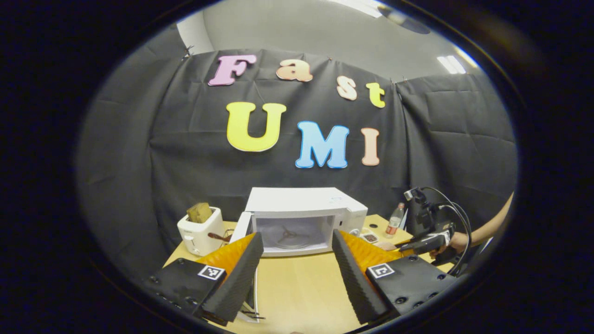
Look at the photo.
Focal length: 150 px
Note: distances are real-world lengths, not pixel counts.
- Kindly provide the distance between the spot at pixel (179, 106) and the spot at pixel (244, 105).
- About 43.5 centimetres.
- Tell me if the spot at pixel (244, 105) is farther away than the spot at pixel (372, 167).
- Nope.
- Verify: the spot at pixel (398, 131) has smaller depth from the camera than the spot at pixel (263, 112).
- Nope.
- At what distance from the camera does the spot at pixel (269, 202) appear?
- About 50.2 centimetres.
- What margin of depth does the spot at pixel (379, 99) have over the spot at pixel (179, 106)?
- About 42.7 centimetres.
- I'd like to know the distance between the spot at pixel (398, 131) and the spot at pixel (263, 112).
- About 109.7 centimetres.
